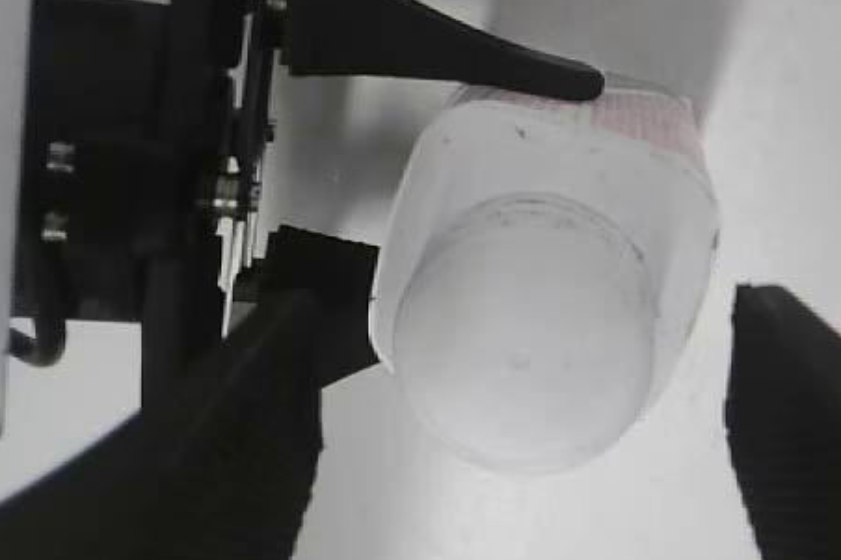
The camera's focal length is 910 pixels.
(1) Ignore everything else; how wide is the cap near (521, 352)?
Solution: About 0.038 metres.
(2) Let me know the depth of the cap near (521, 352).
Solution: 0.132 metres, roughly.
